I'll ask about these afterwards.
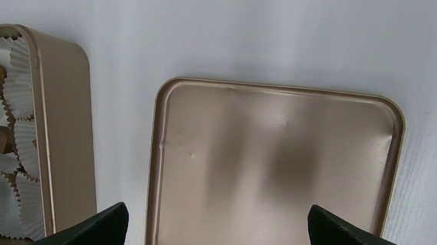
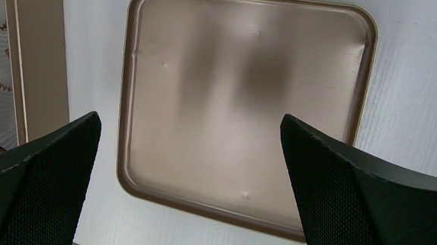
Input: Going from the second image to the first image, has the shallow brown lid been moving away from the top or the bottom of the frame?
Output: The top
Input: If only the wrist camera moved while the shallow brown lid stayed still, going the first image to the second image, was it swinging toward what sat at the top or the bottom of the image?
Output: The bottom
